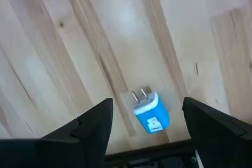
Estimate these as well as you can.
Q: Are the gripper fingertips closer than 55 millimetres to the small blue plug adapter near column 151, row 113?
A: no
